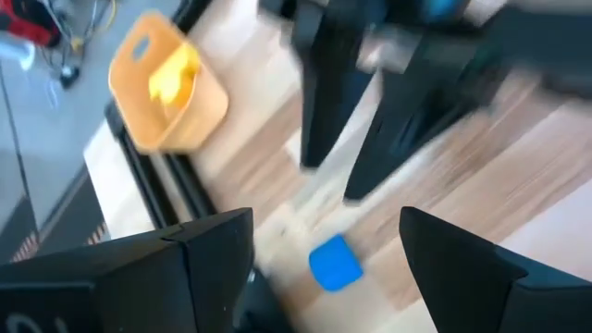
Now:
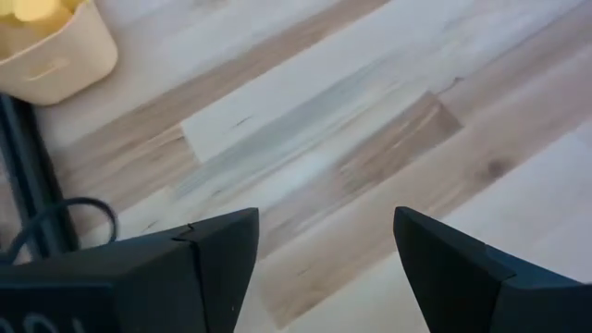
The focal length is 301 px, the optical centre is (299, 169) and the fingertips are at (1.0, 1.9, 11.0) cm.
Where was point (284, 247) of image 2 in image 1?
[391, 243]
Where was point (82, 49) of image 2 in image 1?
[205, 107]
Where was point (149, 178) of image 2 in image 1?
[273, 194]
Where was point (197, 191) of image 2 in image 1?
[310, 201]
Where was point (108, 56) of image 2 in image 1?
[222, 103]
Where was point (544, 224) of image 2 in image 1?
out of view
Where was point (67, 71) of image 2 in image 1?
[201, 126]
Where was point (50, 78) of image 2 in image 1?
[192, 134]
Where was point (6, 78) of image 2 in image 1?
[169, 144]
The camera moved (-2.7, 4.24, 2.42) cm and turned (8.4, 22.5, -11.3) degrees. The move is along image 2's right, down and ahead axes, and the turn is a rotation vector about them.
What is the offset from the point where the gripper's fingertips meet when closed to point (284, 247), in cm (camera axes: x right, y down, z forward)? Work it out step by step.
Match in image 1: (391, 243)
Lens distortion: small
With the camera's turn undone = (391, 243) rotated by (-8.4, -22.5, 11.3) degrees = (251, 294)
Disparity in y = 294 - 247 = 47 px
Pixels from centre = 294 - 169 = 125 px
Depth = (focal length * move down - pixels from centre * move ahead) / disparity = (301 * 4.24 - 125 * 2.42) / 47 = (1276.24 - 302.5) / 47 = 973.74 / 47 = 20.7 cm
Right of the camera = (x - centre x) * depth / focal length = (284 - 299) * 20.7 / 301 = -1.0 cm
Down from the camera = (y - centre y) * depth / focal length = (247 - 169) * 20.7 / 301 = 5.4 cm
From the fingertips = (right, down, depth) - fingertips = (-1.0, 5.4, 20.7) - (1.0, 1.9, 11.0) = (-2.0, 3.5, 9.7) cm
Would the fingertips close on that exact spot? no
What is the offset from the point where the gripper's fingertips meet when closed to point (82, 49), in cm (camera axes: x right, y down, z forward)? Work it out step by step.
Match in image 1: (205, 107)
Lens distortion: small
With the camera's turn undone = (205, 107) rotated by (-8.4, -22.5, 11.3) degrees = (68, 110)
Disparity in y = 110 - 49 = 61 px
Pixels from centre = 110 - 169 = -59 px
Depth = (focal length * move down - pixels from centre * move ahead) / disparity = (301 * 4.24 - (-59) * 2.42) / 61 = (1276.24 - (-142.78)) / 61 = 1419.02 / 61 = 23.3 cm
Right of the camera ~ -17.0 cm
Down from the camera ~ -9.4 cm
From the fingertips = (right, down, depth) - fingertips = (-17.0, -9.4, 23.3) - (1.0, 1.9, 11.0) = (-18.0, -11.3, 12.3) cm
Would the fingertips close on that exact spot? no
